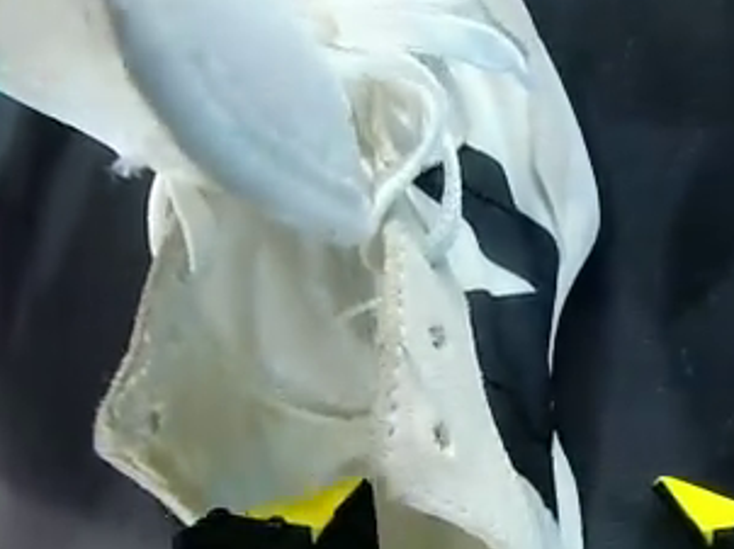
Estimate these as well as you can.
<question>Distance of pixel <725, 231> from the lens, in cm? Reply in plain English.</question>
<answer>Pixel <725, 231> appears at a camera distance of 14.2cm.</answer>
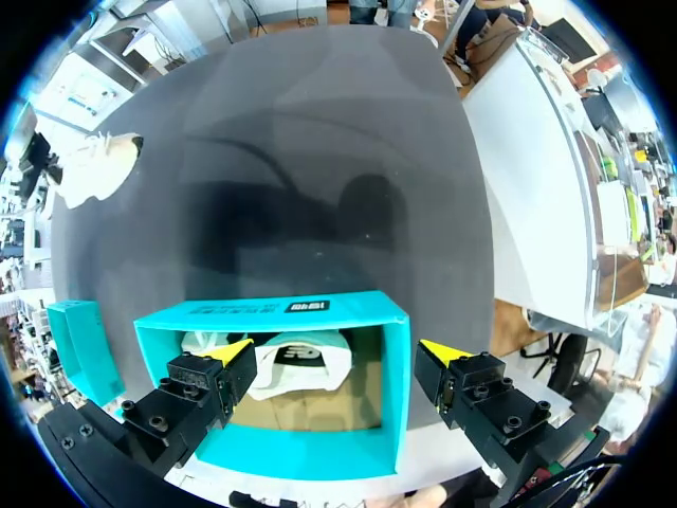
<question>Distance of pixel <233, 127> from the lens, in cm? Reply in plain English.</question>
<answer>Pixel <233, 127> appears at a camera distance of 34.1cm.</answer>
